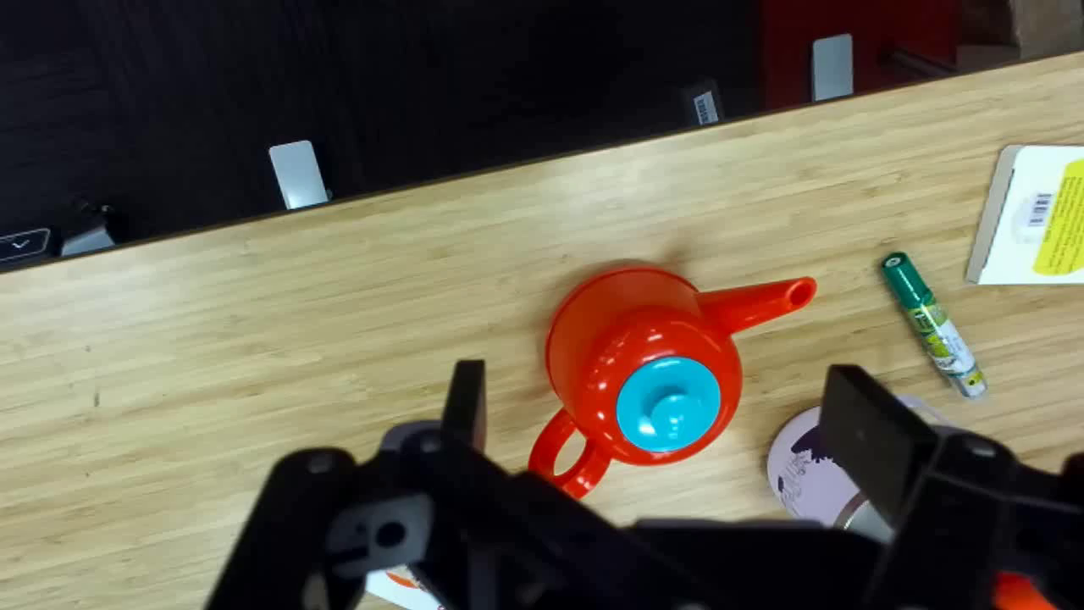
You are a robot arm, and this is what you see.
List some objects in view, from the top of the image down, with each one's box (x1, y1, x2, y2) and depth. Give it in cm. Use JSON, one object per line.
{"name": "green marker", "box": [882, 252, 987, 398], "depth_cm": 42.6}
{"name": "red teapot", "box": [528, 266, 816, 498], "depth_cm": 33.0}

